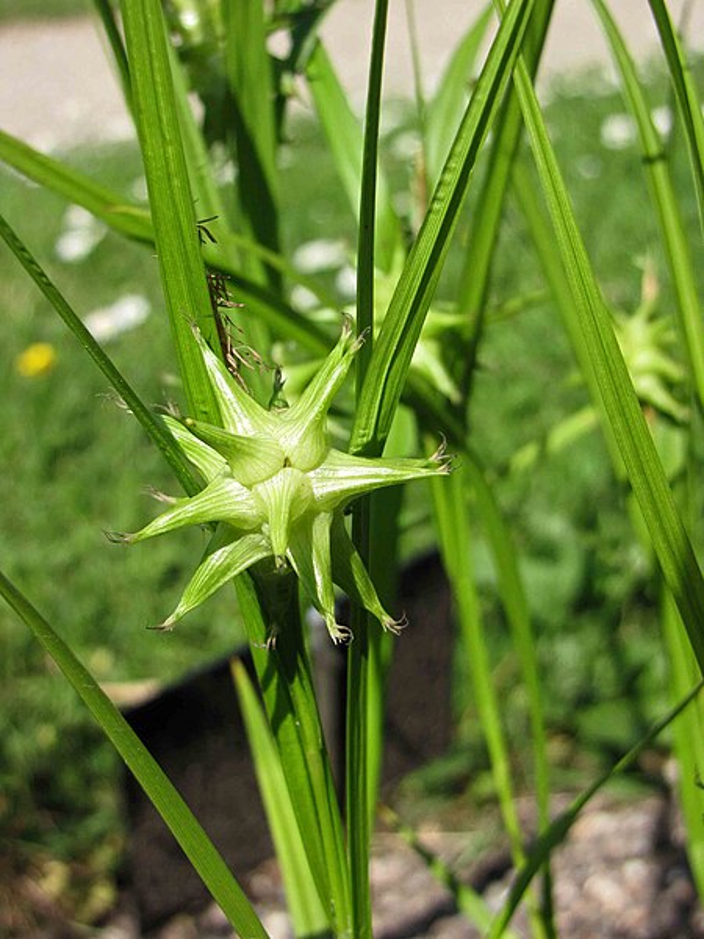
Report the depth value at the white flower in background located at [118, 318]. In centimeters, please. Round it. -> roughly 58 cm
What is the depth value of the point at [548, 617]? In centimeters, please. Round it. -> roughly 39 cm
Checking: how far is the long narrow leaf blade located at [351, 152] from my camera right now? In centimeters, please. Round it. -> roughly 23 cm
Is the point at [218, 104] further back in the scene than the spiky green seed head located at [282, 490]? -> yes
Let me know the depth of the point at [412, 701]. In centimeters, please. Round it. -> roughly 36 cm
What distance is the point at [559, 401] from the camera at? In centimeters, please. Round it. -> roughly 50 cm
